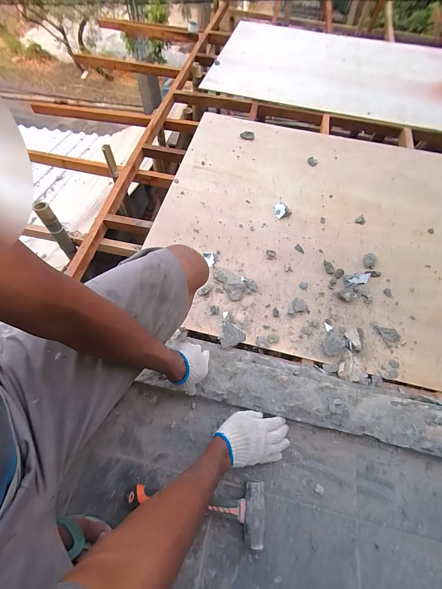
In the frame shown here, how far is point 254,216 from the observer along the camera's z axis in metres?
1.026

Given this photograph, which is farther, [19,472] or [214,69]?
[214,69]

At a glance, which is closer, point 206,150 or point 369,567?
point 369,567

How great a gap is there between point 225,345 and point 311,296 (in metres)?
0.351

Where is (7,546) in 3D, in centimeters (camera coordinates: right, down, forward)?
(-24.5, 28.9, 28.7)

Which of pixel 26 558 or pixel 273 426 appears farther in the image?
pixel 273 426

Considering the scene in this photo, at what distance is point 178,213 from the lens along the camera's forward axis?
3.324 feet

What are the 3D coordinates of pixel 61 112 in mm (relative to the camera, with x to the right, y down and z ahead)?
(-934, -1066, 1464)

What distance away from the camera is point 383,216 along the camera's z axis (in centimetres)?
101.3

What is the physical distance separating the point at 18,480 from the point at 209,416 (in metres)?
0.377

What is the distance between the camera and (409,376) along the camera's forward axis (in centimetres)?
74.8

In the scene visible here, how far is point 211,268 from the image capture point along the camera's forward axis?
92.5 centimetres

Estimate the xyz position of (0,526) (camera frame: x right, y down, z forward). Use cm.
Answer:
(-24.7, 26.1, 28.0)

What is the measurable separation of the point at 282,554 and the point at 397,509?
0.832 ft

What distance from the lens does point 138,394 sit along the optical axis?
63.2 centimetres

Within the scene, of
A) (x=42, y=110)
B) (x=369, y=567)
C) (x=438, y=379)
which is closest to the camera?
(x=369, y=567)

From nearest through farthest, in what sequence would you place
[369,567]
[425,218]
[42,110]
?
[369,567], [425,218], [42,110]

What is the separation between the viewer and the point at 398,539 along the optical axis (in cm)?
48.9

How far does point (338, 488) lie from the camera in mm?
534

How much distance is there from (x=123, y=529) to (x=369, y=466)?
523 millimetres

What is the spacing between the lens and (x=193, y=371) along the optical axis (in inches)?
20.38

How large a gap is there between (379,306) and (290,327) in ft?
1.040

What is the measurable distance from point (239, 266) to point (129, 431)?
24.42 inches
